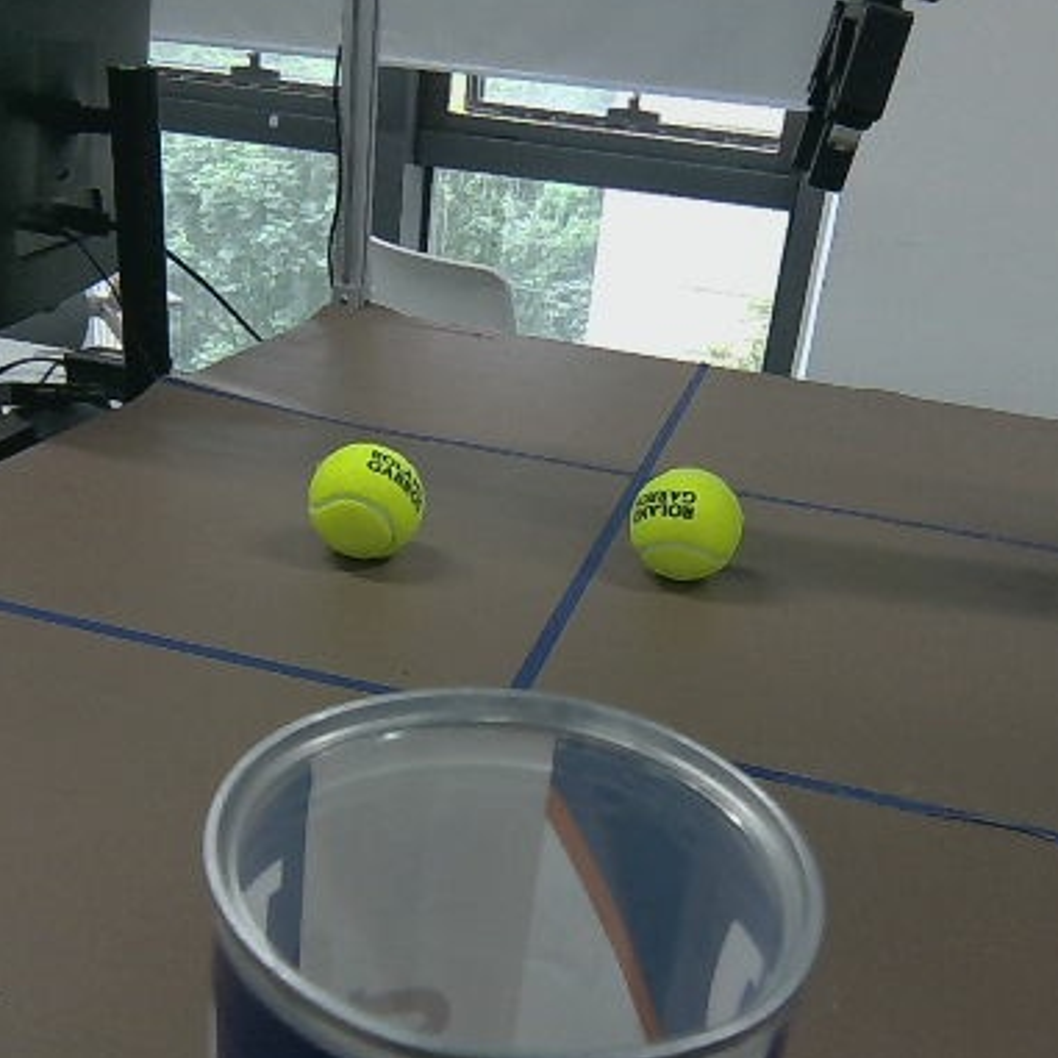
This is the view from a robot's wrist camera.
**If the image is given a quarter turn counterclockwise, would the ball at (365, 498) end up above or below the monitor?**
Above.

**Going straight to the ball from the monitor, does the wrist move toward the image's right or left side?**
Right.

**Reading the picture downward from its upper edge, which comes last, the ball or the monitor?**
The ball.

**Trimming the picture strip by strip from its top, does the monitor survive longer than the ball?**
No.

